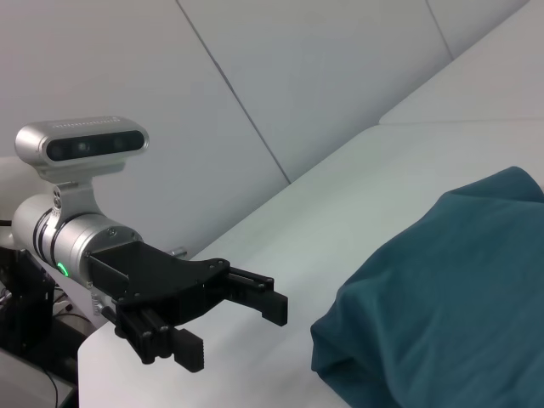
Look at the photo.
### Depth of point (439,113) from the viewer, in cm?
76.0 cm.

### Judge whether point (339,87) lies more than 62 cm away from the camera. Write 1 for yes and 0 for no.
1

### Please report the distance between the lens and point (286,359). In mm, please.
455 mm.

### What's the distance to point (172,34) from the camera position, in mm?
807 mm.

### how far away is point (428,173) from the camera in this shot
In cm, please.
61.0 cm.

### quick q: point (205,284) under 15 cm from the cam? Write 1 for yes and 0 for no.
0

